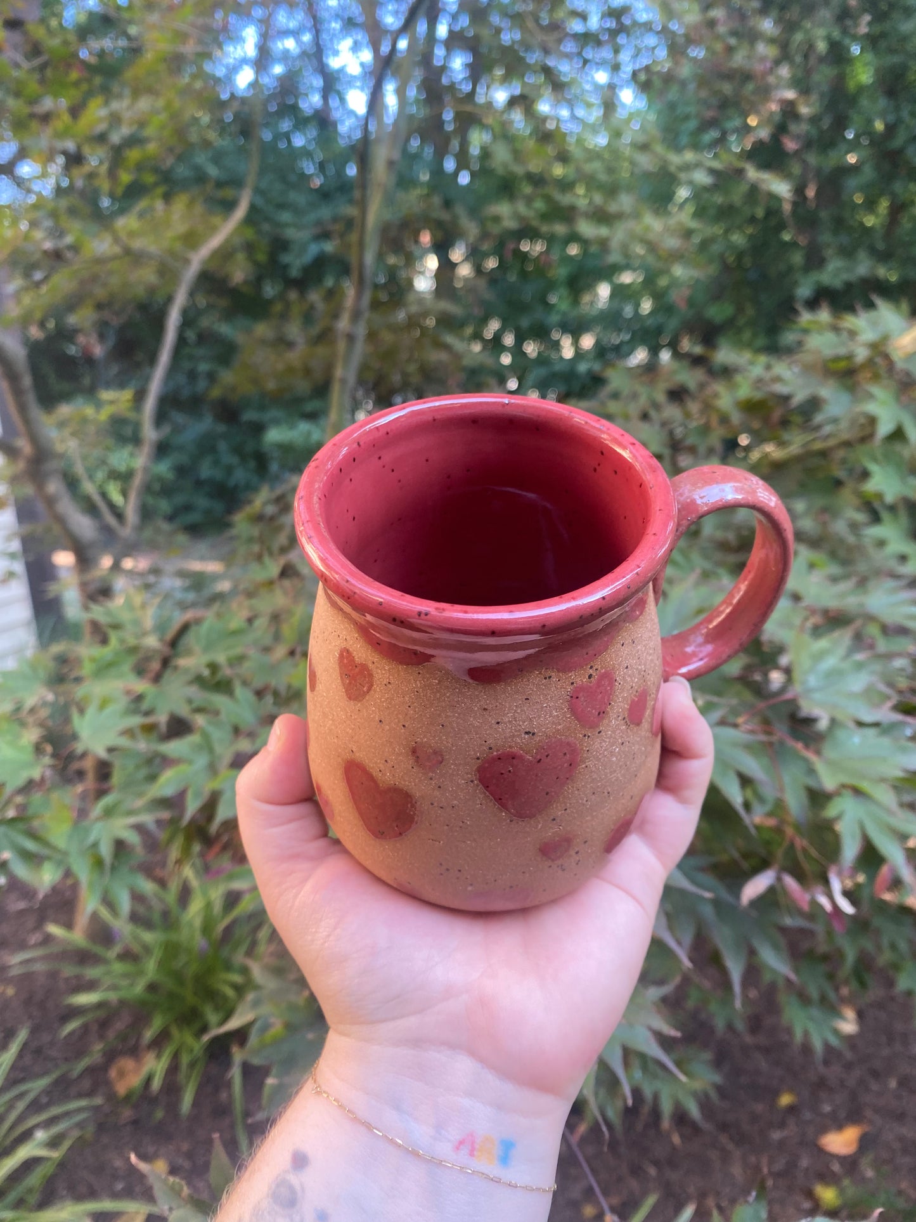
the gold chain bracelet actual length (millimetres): 71
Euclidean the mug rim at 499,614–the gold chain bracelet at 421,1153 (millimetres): 148
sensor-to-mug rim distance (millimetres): 182
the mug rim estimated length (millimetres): 80
